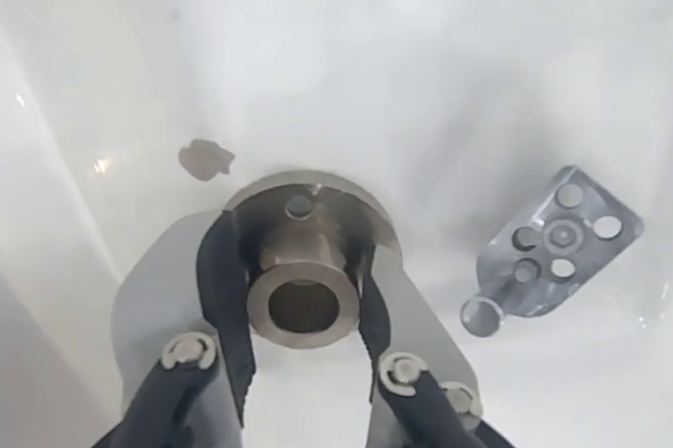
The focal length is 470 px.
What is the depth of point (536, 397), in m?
0.166
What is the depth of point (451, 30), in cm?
9.9
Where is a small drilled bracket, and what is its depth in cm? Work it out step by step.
Location: (549, 226)
Opposite edges: (471, 331), (610, 193)
Apparent size = √((610 − 471)² + (331 − 193)²) = 196 px
Physical size ≈ 5.2 cm
Depth = focal length × physical size / apparent size = 470 × 5.2 / 196 = 12.5 cm
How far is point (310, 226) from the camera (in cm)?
12.6
